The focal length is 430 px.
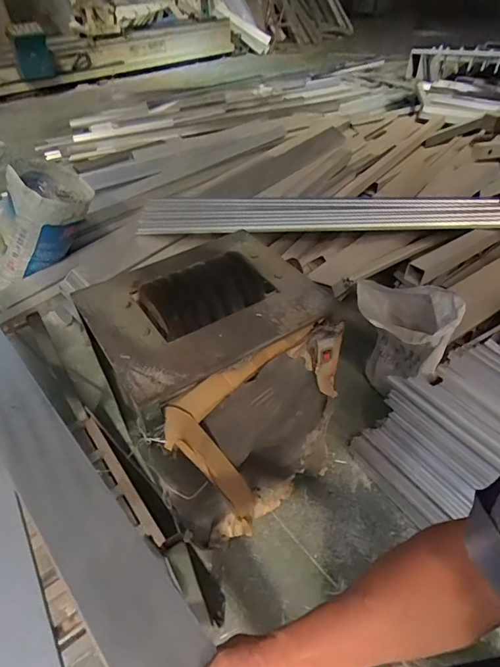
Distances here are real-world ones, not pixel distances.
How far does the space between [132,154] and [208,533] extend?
2213mm

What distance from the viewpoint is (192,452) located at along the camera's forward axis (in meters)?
0.943

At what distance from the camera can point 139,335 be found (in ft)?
3.363

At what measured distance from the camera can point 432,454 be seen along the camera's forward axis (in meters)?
1.371

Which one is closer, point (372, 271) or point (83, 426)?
point (83, 426)

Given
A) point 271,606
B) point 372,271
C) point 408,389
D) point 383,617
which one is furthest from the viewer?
point 372,271

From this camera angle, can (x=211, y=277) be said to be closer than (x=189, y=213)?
Yes

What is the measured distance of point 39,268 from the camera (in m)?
2.086

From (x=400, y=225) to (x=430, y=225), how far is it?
4.78 inches

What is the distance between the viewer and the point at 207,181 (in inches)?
109.31

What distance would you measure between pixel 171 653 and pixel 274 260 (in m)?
0.921

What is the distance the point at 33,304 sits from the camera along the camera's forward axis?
2.022 meters

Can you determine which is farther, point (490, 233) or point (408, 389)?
point (490, 233)

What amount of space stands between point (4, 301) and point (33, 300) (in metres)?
0.149

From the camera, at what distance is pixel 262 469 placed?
1.368 metres

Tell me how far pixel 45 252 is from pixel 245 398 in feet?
4.802

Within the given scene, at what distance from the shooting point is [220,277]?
1088 millimetres

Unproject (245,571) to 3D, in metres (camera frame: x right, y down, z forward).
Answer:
(-0.013, 0.740, 1.332)

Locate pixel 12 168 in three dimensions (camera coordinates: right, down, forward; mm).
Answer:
(-977, -677, 1758)

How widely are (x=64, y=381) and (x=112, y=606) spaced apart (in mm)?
1168

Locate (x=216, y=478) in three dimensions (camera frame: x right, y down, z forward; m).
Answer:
(-0.080, 0.343, 1.011)

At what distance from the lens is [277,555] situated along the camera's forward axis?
1.369 metres

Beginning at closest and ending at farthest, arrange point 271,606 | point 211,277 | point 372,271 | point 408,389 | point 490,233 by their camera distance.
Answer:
point 211,277 → point 271,606 → point 408,389 → point 490,233 → point 372,271
